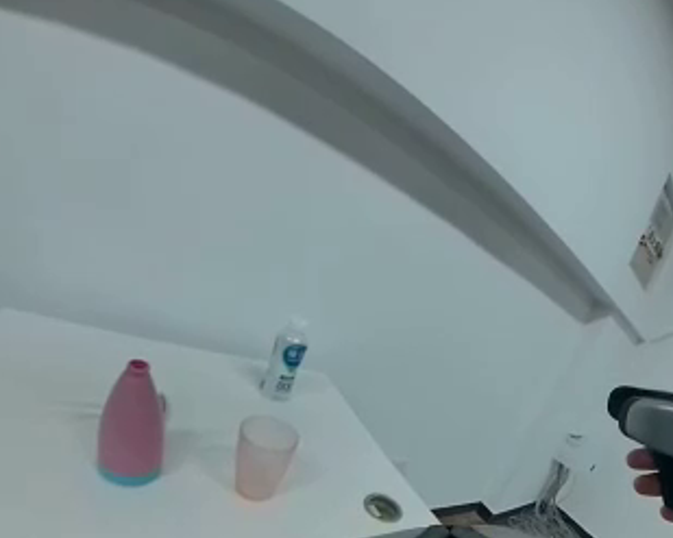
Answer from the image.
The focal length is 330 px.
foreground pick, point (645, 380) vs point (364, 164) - Point (364, 164)
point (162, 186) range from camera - 76.7 centimetres
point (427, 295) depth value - 105.1 centimetres
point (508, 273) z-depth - 115.4 centimetres
